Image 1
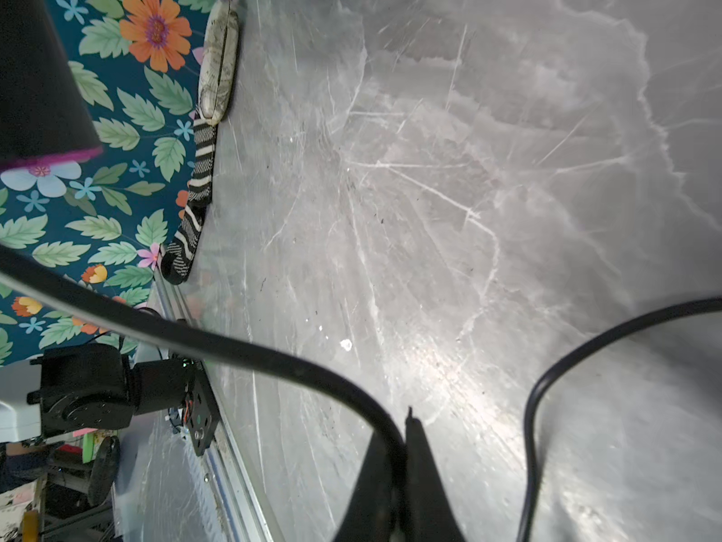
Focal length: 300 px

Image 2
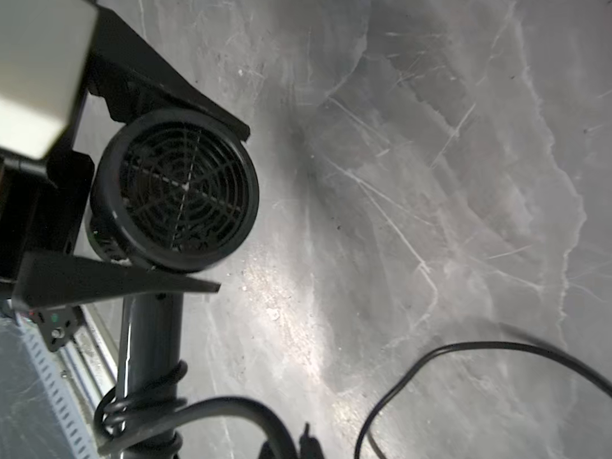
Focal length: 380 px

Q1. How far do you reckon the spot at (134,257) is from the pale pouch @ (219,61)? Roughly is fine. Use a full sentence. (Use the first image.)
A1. Between the spot at (134,257) and the pale pouch @ (219,61), the distance is 424 mm.

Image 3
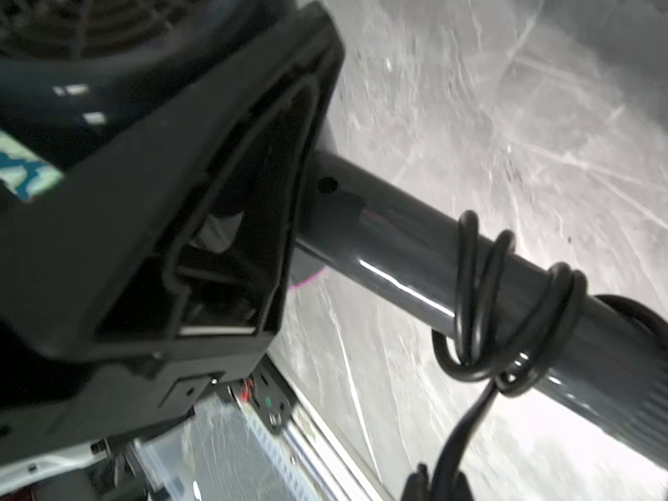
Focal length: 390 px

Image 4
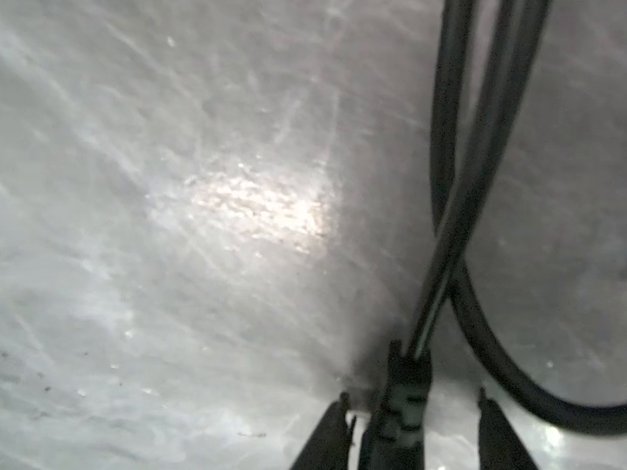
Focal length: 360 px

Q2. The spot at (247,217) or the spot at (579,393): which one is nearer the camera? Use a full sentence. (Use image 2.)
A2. Of the spot at (247,217) and the spot at (579,393), the camera is closer to the spot at (247,217).

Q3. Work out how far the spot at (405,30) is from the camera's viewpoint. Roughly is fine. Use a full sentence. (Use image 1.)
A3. The range from the camera to the spot at (405,30) is 224 mm.

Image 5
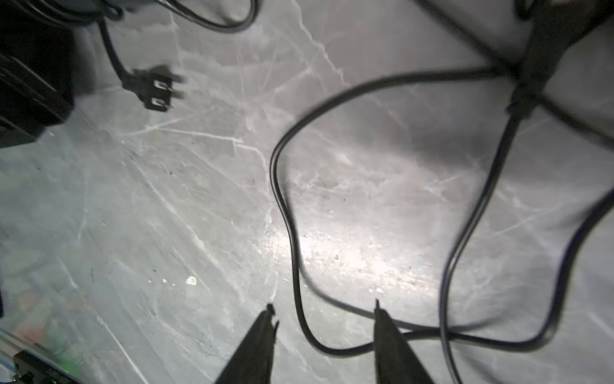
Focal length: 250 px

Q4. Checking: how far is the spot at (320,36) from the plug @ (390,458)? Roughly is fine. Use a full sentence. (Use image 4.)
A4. The distance from the spot at (320,36) to the plug @ (390,458) is 78 mm.

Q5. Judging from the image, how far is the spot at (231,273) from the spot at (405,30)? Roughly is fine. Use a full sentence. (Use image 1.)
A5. The vector from the spot at (231,273) to the spot at (405,30) has a length of 330 mm.

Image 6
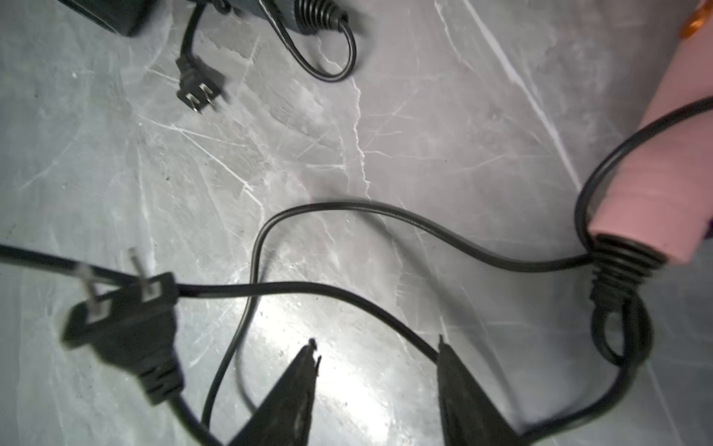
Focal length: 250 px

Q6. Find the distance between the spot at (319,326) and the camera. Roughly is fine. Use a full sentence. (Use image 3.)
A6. Seen from the camera, the spot at (319,326) lies at a depth of 392 mm.

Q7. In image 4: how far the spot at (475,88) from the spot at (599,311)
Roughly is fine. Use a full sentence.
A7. The spot at (475,88) and the spot at (599,311) sit about 57 mm from each other.

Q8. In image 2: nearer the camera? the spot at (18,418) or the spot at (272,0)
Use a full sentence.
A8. Weighing the spot at (18,418) against the spot at (272,0) for camera distance, the nearer is the spot at (272,0).

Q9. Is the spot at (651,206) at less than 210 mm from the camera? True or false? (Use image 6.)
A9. true

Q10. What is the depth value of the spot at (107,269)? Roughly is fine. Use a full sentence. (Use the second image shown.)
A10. The spot at (107,269) is at a depth of 146 mm.

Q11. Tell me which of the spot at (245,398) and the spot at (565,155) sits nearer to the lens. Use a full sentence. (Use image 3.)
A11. Weighing the spot at (245,398) against the spot at (565,155) for camera distance, the nearer is the spot at (565,155).

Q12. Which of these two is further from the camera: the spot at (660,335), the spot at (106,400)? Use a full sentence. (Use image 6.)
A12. Of the spot at (660,335) and the spot at (106,400), the camera is farther from the spot at (106,400).

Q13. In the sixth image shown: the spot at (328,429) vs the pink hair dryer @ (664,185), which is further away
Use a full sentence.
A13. Of the spot at (328,429) and the pink hair dryer @ (664,185), the camera is farther from the spot at (328,429).

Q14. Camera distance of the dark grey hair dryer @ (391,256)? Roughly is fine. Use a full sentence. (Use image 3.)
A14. The estimated depth of the dark grey hair dryer @ (391,256) from the camera is 123 mm.

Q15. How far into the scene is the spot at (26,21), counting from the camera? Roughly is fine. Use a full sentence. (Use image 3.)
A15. The scene depth at the spot at (26,21) is 96 mm.

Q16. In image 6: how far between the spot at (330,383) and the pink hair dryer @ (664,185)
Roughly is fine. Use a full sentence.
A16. The vector from the spot at (330,383) to the pink hair dryer @ (664,185) has a length of 190 mm.

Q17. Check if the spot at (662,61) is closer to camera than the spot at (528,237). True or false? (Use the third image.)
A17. true

